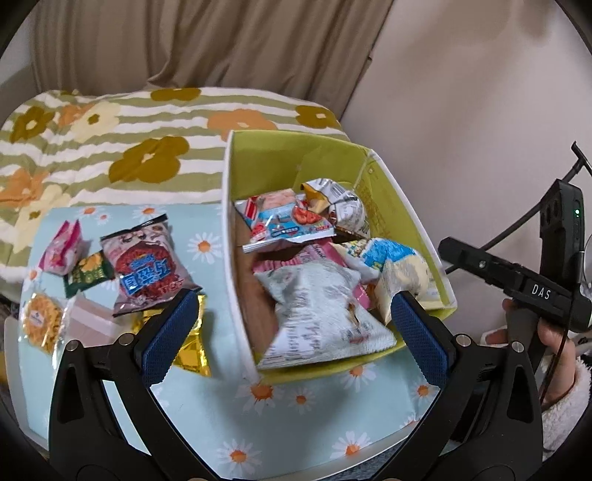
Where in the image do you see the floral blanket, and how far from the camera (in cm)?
x=111, y=141, 63 cm
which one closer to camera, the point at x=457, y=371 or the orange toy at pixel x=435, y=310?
I can't find the orange toy in this picture.
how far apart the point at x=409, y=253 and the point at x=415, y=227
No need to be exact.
6 cm.
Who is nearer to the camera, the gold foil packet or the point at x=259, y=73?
The gold foil packet.
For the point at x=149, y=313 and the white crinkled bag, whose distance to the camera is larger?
The point at x=149, y=313.
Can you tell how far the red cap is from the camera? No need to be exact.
There isn't a red cap in this view.
